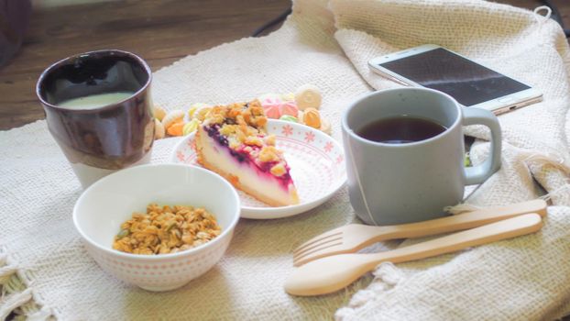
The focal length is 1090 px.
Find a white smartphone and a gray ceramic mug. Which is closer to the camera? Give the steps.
White smartphone: at (454, 78), depth ≈ 95.7 cm
Gray ceramic mug: at (411, 162), depth ≈ 74.3 cm
Compare the depths: 74.3 < 95.7
Closer to the camera: gray ceramic mug
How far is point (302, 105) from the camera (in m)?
0.971
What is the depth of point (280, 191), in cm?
81.8
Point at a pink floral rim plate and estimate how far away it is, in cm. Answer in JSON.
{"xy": [302, 163], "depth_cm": 88.3}
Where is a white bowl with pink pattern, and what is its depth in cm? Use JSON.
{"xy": [136, 197], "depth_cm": 79.6}
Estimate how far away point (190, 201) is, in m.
0.803
